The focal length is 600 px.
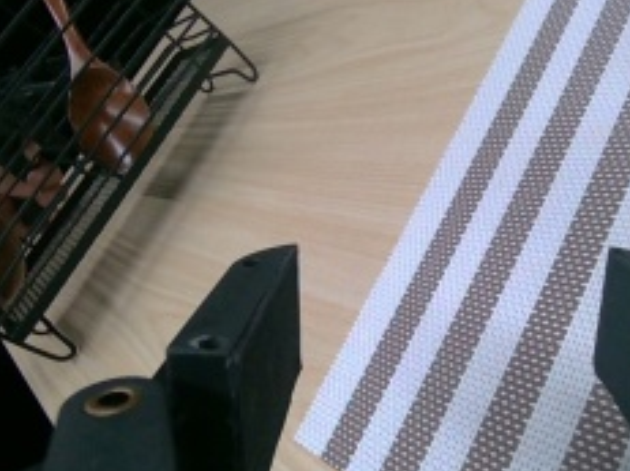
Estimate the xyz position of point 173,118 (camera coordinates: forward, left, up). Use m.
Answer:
(0.347, 0.078, 0.066)

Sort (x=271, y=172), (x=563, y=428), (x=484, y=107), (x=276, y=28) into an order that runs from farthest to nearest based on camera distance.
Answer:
(x=276, y=28) > (x=271, y=172) > (x=484, y=107) > (x=563, y=428)

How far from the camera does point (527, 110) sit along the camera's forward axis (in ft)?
0.602

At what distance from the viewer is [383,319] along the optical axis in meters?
0.181

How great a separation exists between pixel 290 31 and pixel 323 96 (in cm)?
10.5

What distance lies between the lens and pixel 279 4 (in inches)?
16.92

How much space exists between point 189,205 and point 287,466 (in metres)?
0.196

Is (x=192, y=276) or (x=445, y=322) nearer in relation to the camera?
(x=445, y=322)

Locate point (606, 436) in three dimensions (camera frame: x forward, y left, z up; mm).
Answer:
(114, -60, -41)

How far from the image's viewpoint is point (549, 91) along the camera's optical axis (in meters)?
0.181

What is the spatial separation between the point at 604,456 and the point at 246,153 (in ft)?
0.811

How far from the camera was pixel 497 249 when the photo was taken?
0.162 meters

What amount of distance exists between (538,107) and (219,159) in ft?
0.688

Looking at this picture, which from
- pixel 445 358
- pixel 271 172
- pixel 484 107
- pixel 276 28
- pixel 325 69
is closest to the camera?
pixel 445 358

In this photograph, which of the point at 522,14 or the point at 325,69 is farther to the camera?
the point at 325,69

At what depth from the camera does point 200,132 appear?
1.308ft

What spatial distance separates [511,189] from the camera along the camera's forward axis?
17.1 cm

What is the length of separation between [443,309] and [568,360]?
0.141ft

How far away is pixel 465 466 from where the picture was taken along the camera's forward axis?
13.4 cm

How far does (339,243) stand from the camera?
0.219 m

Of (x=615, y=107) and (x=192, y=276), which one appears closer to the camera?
(x=615, y=107)

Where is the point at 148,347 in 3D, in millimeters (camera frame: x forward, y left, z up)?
(284, 75, -52)

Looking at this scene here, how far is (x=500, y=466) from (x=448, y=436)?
17mm
